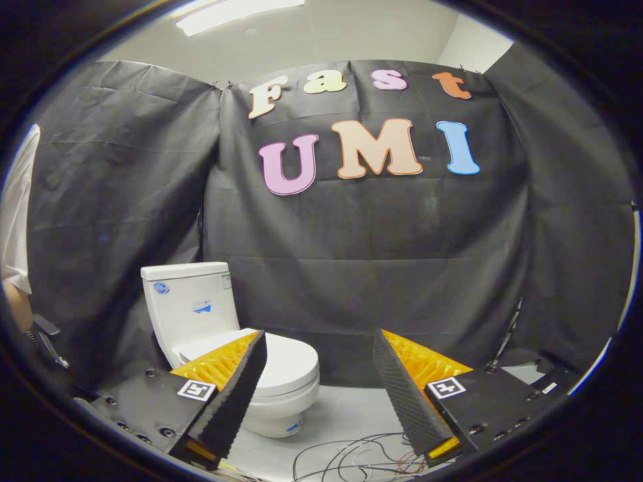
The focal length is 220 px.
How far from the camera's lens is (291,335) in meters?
0.942

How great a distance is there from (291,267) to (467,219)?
785 millimetres

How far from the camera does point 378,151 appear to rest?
80.5 cm

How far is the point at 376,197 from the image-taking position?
0.833 meters

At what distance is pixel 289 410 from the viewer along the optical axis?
0.405m

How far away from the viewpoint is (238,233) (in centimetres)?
102.0

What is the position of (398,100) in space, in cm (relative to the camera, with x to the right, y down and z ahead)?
(35.5, -76.2, 77.8)

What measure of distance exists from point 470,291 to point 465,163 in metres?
0.610

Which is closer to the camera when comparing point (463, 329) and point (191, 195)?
point (463, 329)

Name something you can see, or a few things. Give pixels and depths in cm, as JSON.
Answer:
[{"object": "tank", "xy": [189, 300], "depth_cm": 64.1}, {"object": "white toilet", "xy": [212, 335], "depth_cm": 69.0}]

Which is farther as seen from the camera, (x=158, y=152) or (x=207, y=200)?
(x=207, y=200)

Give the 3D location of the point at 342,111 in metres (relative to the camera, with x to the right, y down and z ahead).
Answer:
(0.093, -0.686, 0.840)

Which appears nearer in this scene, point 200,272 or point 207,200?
point 200,272

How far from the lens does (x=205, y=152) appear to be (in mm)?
971

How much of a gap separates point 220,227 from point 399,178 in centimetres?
87.9

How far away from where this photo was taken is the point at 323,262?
91.1cm

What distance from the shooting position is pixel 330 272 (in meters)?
0.900

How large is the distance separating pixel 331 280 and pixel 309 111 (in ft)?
3.004
